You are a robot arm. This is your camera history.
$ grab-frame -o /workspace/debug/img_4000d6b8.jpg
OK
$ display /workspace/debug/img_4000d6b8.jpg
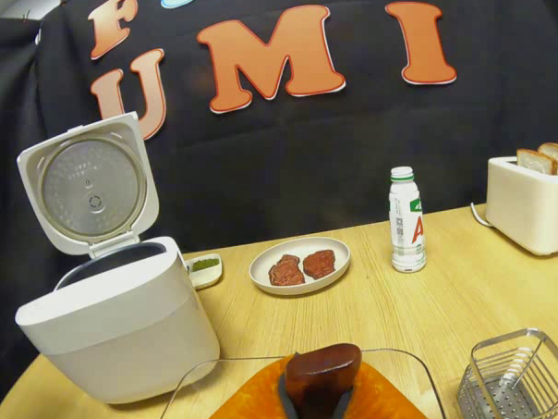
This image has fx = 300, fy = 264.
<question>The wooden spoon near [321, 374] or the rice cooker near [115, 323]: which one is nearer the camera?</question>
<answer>That would be the wooden spoon.</answer>
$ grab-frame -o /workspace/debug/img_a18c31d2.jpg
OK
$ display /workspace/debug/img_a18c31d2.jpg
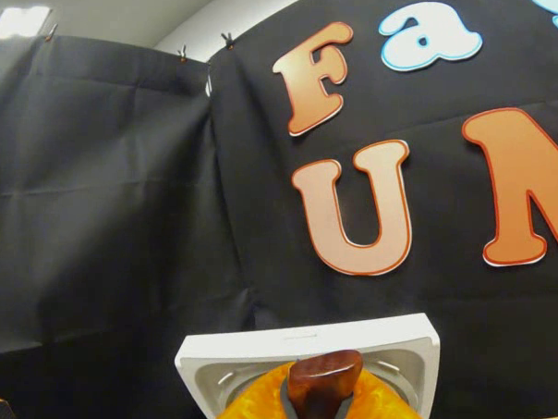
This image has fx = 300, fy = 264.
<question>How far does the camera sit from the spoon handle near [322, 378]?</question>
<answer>About 81mm from the camera.</answer>
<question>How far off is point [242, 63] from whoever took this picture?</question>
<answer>915mm.</answer>
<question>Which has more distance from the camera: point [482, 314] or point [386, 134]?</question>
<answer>Farther: point [386, 134]</answer>
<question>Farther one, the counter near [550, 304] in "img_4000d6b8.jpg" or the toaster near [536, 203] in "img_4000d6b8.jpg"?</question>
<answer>The toaster, by depth.</answer>
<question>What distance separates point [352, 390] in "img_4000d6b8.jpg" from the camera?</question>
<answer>It's about 90mm away.</answer>
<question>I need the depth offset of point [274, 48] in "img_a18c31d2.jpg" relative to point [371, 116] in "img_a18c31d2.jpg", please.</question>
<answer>Something like 215mm.</answer>
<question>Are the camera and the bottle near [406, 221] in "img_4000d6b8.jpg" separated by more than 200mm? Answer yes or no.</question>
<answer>Yes.</answer>
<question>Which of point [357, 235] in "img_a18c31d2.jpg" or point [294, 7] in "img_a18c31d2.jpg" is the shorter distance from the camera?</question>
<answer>Point [357, 235] in "img_a18c31d2.jpg" sits closer.</answer>
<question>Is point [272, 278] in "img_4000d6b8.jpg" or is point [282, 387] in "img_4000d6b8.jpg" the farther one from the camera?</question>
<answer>That would be point [272, 278] in "img_4000d6b8.jpg".</answer>
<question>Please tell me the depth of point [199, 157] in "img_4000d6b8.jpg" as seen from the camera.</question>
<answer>The depth is 803mm.</answer>
